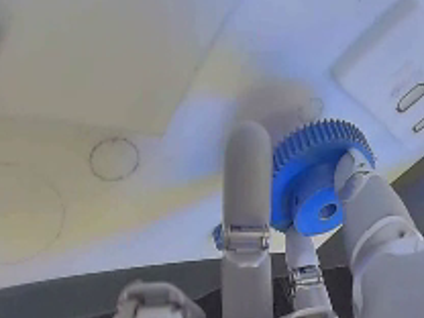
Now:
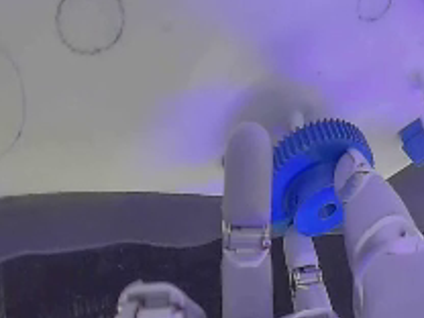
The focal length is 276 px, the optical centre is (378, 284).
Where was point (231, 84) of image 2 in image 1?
[214, 187]
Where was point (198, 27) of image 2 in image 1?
[188, 158]
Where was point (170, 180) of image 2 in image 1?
[172, 258]
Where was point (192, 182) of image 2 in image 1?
[189, 256]
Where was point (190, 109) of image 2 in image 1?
[186, 208]
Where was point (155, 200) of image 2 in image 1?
[161, 274]
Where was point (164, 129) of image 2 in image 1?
[167, 224]
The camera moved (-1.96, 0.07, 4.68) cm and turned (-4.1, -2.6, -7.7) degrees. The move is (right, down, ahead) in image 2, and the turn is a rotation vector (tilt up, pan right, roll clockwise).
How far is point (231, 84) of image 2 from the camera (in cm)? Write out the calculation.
Match in image 1: (214, 187)
Lens distortion: too large to triangulate
Estimated depth ≈ 9.9 cm
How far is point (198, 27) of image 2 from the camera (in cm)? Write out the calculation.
Match in image 1: (188, 158)
Lens distortion: too large to triangulate
Estimated depth ≈ 6.8 cm
